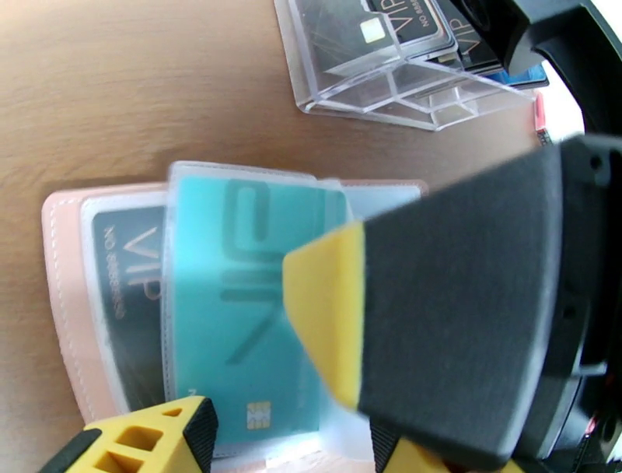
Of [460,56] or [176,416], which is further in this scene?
[460,56]

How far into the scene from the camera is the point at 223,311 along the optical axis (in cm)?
9.3

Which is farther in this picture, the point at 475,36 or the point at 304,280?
the point at 475,36

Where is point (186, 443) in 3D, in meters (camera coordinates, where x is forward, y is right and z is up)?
(0.065, -0.027, -0.048)

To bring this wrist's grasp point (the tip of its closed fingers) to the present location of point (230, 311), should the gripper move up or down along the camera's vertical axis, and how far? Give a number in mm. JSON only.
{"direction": "up", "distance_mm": 29}

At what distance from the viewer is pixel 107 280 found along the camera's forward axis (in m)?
0.086

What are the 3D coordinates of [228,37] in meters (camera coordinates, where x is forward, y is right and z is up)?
(0.113, -0.029, 0.086)

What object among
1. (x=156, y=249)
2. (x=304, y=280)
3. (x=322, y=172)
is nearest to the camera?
(x=304, y=280)

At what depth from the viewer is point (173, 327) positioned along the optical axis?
3.44 inches

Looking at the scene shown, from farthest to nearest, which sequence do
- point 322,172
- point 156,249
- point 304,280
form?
1. point 322,172
2. point 156,249
3. point 304,280

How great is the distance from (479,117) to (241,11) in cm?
18.0

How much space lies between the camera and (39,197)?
0.077 meters

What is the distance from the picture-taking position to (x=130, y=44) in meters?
0.094

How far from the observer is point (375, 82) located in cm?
11.6

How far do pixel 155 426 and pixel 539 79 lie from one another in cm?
21.1

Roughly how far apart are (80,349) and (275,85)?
0.120 meters

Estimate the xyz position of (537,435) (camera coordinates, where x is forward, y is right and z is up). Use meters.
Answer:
(0.036, 0.042, -0.033)

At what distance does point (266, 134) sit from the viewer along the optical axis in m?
0.117

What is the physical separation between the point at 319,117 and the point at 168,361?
108mm

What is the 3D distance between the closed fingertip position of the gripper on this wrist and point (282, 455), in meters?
0.034

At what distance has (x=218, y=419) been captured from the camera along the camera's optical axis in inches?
3.65

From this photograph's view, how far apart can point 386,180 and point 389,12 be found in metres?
0.076

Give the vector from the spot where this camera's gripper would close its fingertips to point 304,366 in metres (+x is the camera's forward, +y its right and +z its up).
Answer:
(0.015, 0.000, 0.008)

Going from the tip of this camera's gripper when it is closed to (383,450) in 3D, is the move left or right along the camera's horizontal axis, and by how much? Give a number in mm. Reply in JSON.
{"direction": "right", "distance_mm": 21}

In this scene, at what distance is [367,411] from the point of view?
0.054 meters

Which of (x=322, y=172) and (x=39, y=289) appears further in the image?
(x=322, y=172)

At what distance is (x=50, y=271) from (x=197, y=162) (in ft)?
0.199
